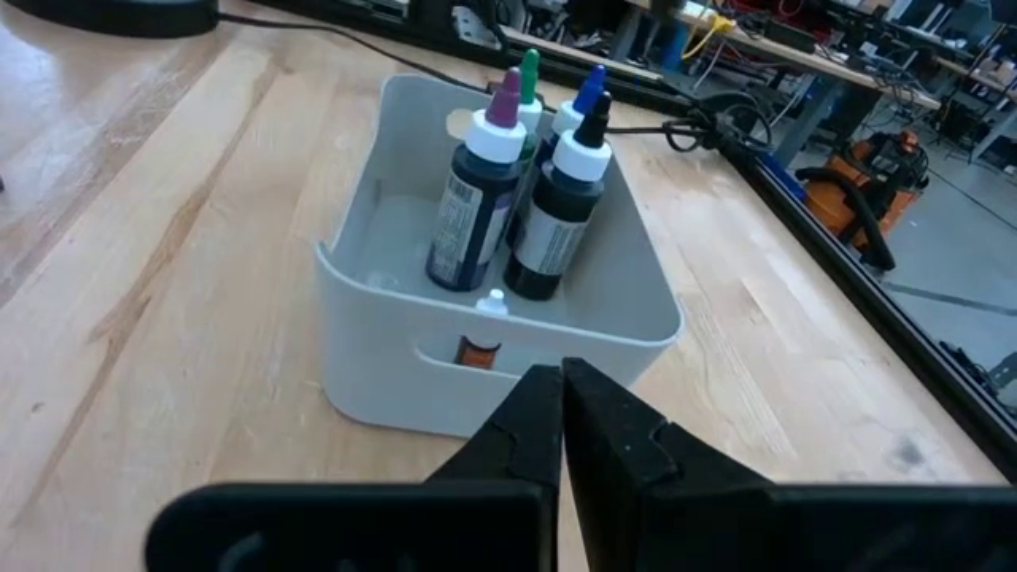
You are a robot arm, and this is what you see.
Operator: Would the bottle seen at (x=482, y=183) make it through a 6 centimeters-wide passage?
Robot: Yes.
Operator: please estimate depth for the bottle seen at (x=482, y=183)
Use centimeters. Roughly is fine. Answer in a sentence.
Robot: The depth of the bottle seen at (x=482, y=183) is 25 centimeters.
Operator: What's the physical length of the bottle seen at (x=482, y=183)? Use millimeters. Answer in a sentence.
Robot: Judging from the image, the bottle seen at (x=482, y=183) is about 116 millimeters long.
